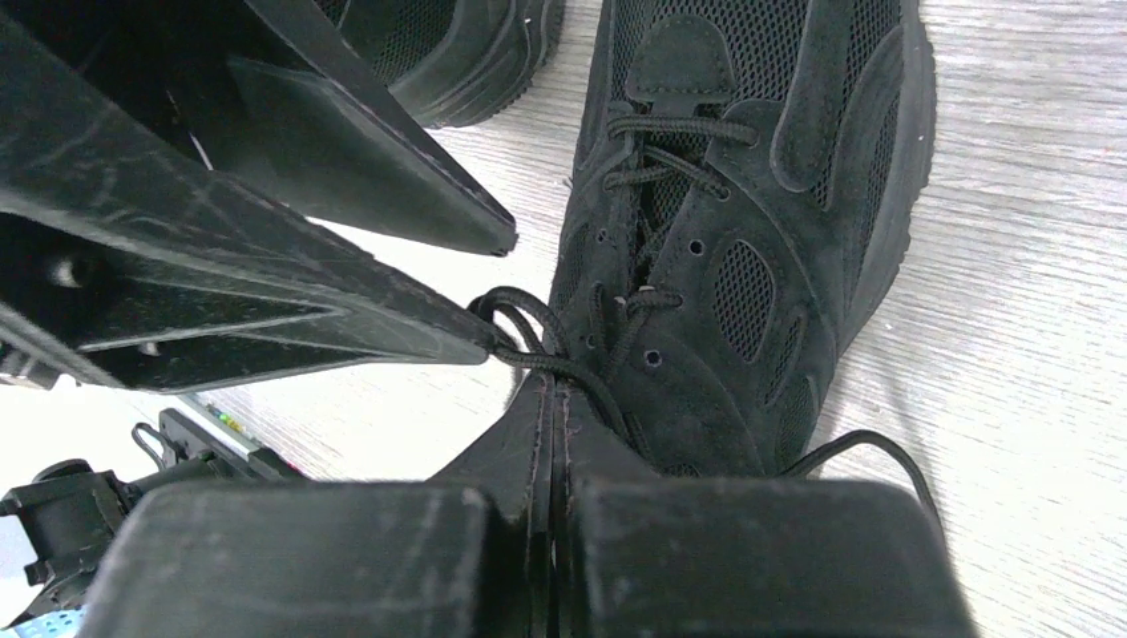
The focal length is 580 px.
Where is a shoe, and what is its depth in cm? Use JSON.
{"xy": [752, 153], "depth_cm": 14.5}
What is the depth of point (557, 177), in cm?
25.7
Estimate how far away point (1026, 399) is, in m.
0.181
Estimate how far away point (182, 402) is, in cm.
51.0
